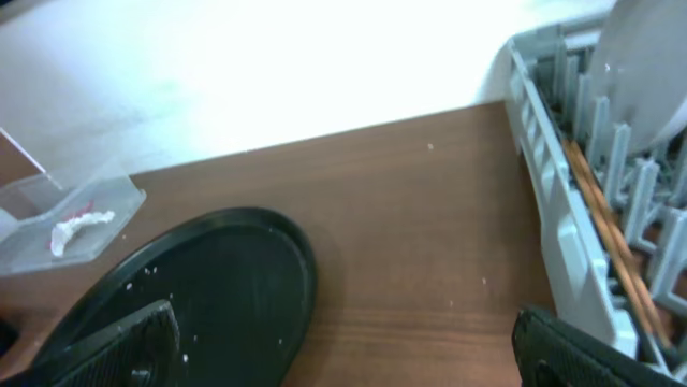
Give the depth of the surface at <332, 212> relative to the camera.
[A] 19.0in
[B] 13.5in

[A] 19.0in

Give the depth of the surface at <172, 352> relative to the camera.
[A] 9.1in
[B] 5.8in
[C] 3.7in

[C] 3.7in

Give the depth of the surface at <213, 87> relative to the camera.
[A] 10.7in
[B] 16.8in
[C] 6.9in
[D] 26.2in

[D] 26.2in

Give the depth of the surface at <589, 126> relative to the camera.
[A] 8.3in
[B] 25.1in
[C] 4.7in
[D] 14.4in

[D] 14.4in

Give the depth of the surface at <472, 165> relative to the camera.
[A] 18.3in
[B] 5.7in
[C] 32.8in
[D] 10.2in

[A] 18.3in

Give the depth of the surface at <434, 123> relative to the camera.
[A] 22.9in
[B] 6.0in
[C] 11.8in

[A] 22.9in

